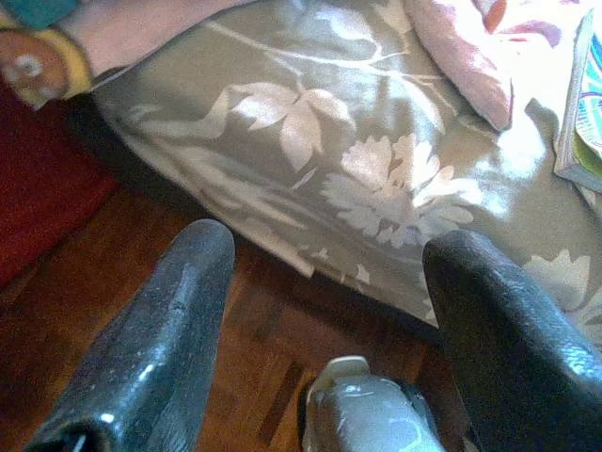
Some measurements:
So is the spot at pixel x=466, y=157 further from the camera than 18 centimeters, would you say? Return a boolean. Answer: true
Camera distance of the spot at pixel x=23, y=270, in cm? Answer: approx. 63.2 centimeters
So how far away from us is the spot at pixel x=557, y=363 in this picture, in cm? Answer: approx. 5.6 centimeters
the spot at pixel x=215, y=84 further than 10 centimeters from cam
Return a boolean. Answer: true
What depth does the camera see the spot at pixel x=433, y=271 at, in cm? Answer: approx. 9.8 centimeters
